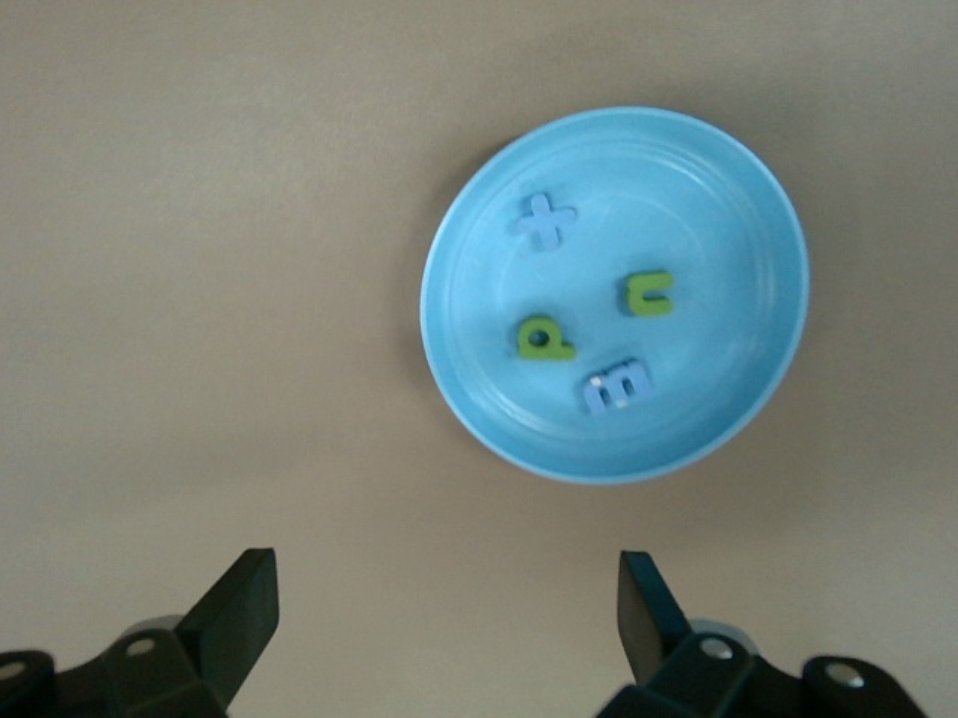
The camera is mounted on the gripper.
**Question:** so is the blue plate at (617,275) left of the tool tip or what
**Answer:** Nope

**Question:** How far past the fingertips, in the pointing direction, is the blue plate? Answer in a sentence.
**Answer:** I'd say 0.160 meters.

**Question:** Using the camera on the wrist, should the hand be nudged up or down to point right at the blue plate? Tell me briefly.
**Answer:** Looks like up.

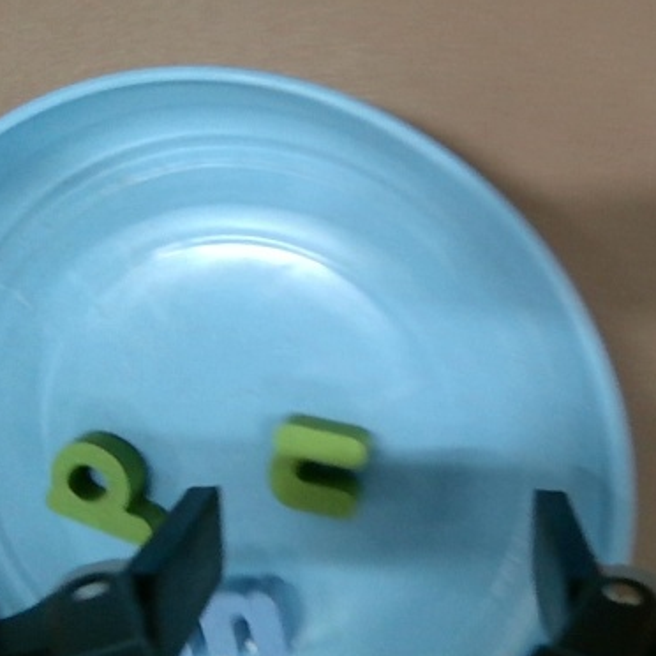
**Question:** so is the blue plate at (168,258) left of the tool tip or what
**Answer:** Yep

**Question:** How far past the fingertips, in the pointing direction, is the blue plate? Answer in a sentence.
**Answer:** I'd say 0.021 meters.

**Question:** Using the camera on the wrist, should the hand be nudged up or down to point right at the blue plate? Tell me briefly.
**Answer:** Looks like up.

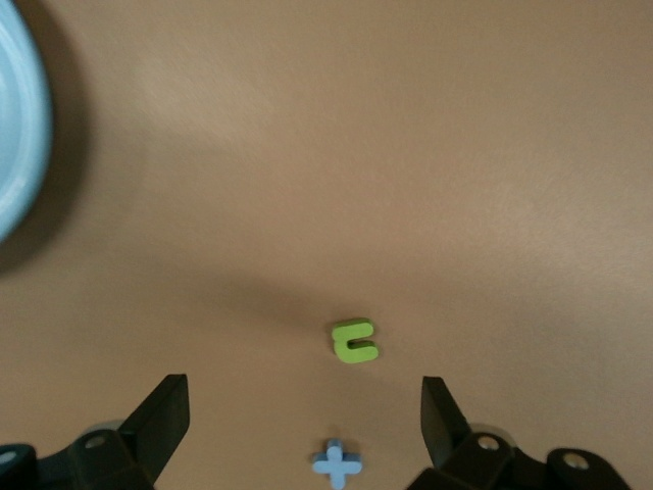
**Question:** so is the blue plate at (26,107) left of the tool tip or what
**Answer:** Yep

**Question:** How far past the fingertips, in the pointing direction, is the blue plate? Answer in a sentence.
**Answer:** I'd say 0.046 meters.

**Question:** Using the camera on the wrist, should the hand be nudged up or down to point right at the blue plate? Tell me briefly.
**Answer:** Looks like up.

